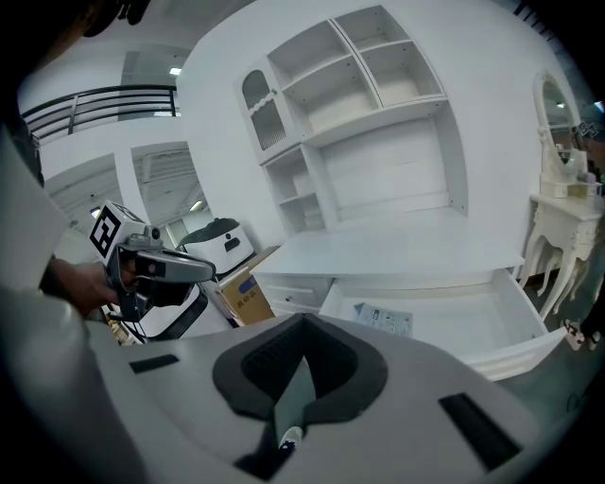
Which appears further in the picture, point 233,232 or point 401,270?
point 233,232

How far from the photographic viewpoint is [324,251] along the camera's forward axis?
597mm

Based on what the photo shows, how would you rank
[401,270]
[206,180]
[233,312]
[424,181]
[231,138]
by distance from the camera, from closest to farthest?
[401,270]
[424,181]
[233,312]
[231,138]
[206,180]

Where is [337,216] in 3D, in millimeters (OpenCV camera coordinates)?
(217, -178, 922)

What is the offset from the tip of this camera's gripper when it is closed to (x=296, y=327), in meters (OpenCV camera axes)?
(0.001, 0.008, -0.012)

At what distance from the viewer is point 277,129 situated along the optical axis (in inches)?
25.07

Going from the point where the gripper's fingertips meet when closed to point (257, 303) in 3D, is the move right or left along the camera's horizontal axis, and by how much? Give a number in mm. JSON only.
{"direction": "left", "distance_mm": 328}

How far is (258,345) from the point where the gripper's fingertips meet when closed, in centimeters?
4.9

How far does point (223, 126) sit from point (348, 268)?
165.1 cm

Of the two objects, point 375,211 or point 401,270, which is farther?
point 375,211

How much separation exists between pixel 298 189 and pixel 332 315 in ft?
2.886

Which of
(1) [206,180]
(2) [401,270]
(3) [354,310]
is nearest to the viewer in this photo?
(2) [401,270]

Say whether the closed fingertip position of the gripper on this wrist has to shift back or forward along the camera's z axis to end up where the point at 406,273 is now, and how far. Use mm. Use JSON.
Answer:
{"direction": "forward", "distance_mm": 215}

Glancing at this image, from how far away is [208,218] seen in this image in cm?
492.9

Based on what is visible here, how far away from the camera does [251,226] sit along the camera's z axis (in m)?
1.440

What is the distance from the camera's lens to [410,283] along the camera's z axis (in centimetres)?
39.7

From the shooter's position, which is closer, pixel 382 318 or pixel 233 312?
pixel 382 318

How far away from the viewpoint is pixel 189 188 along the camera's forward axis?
3539 millimetres

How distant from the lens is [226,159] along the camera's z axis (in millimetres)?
1213

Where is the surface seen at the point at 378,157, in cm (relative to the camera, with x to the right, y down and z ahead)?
(42.4, -48.8, 68.9)

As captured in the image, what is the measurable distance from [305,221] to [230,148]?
1035 millimetres

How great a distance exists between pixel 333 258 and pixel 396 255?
219 millimetres

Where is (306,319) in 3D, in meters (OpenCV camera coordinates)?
(0.002, 0.057, 0.099)

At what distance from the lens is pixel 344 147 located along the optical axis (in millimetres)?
751

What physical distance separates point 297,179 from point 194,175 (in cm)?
350.1

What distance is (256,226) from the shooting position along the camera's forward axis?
1.402 meters

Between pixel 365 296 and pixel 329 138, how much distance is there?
0.786 meters
